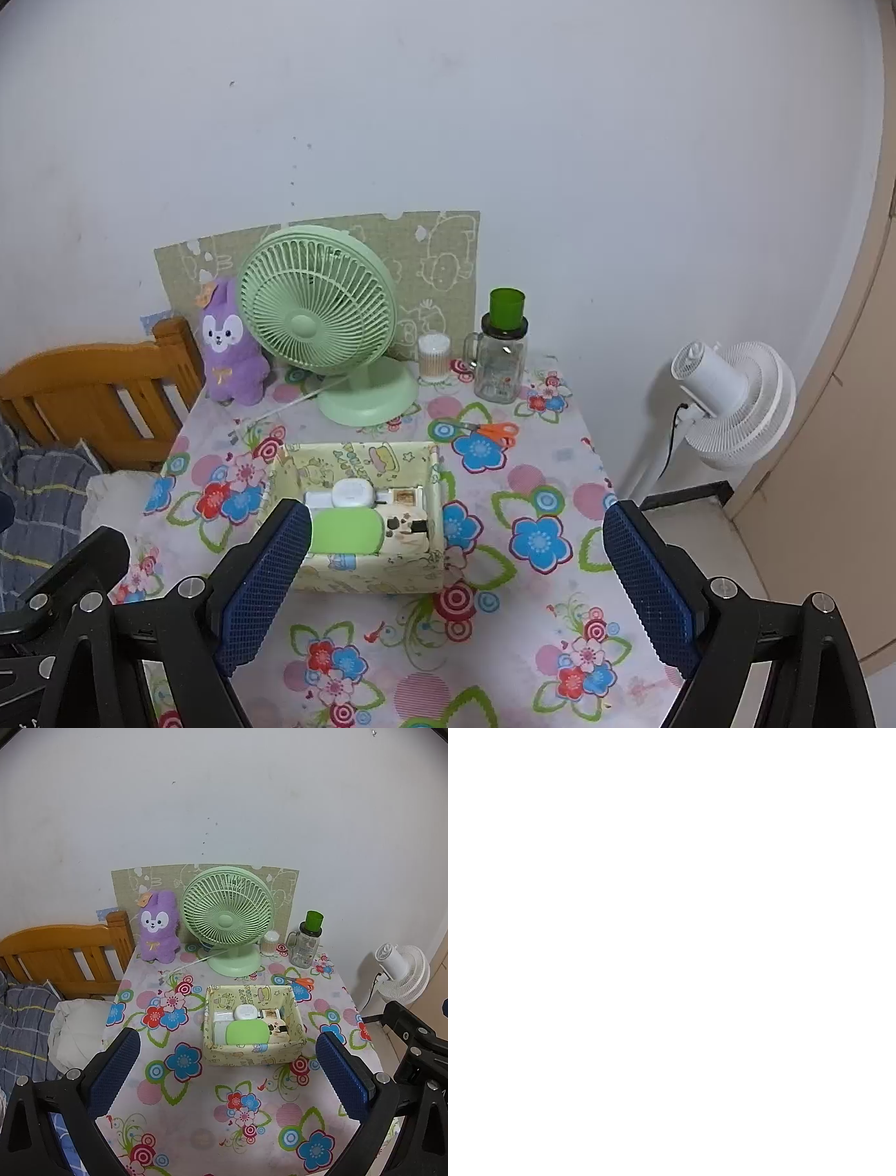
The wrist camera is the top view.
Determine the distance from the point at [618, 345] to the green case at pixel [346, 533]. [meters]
0.664
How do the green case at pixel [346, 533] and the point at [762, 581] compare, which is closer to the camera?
green case at pixel [346, 533]
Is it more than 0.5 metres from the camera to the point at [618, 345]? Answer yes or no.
yes
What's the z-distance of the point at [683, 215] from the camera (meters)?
0.629
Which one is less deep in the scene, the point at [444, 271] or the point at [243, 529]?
point at [243, 529]
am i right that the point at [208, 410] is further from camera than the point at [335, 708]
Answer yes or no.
yes
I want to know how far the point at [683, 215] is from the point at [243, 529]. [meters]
0.909
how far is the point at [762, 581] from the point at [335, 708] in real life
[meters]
1.514
